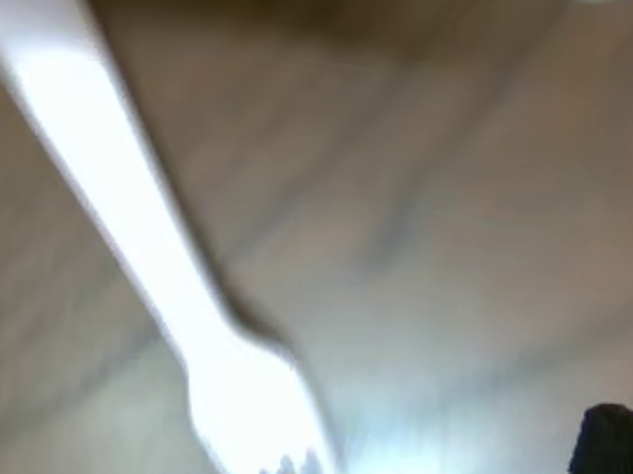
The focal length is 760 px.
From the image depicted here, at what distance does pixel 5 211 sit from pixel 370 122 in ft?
0.268

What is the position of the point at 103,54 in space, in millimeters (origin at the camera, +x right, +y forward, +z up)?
(-45, 153, 38)

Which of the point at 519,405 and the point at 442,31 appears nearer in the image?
the point at 442,31

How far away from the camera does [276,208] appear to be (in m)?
0.165

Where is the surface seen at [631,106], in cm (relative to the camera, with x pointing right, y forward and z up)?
(6.5, 16.6, 2.8)

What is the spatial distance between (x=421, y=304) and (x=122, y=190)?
0.071 meters

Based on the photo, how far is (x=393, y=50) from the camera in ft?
0.518

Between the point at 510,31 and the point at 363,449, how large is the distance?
0.325ft

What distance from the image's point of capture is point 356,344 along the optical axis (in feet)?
0.577

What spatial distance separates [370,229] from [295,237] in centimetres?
1.6

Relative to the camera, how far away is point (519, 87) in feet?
0.533

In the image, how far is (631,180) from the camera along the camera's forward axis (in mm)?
170

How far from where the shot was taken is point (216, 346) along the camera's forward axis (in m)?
0.173

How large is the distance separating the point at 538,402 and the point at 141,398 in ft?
0.298

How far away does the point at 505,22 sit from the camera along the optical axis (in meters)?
0.158

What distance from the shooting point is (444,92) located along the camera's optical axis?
0.161 meters

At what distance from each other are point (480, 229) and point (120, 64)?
0.085 meters

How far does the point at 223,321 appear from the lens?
171mm

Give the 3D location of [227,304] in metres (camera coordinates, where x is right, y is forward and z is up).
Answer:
(-0.020, 0.171, -0.015)

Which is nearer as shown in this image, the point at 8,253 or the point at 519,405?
the point at 8,253

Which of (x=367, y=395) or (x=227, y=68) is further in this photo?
(x=367, y=395)
